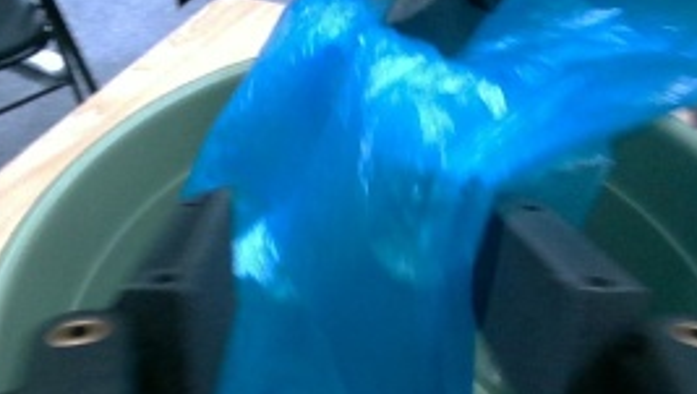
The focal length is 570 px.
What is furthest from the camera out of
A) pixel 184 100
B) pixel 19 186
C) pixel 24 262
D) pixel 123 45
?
pixel 123 45

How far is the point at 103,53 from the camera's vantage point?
169.8 centimetres

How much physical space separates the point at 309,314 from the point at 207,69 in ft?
1.64

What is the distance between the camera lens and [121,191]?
0.19 m

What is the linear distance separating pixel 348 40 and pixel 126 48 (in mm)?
1784

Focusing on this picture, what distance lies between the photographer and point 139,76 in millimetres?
556

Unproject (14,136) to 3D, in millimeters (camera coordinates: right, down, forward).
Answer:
(-889, -161, 1441)

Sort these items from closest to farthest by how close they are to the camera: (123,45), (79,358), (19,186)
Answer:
(79,358), (19,186), (123,45)

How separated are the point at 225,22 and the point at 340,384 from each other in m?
0.58

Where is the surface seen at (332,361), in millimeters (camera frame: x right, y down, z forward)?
(-3, 29, 99)

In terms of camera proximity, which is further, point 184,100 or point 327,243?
point 184,100

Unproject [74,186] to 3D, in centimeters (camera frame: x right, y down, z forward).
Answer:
(-8.8, -0.3, 17.6)

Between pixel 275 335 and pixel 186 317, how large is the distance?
3.8 cm

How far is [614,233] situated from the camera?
7.61 inches

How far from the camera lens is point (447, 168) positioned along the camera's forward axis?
0.09m

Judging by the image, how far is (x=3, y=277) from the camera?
0.15m

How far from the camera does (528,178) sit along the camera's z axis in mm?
102

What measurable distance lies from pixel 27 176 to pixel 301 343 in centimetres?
45.1

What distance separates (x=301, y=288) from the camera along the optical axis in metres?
0.11

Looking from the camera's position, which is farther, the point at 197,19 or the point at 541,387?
the point at 197,19

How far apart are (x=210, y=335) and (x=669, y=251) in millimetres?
150

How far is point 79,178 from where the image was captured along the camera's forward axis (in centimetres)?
17.8
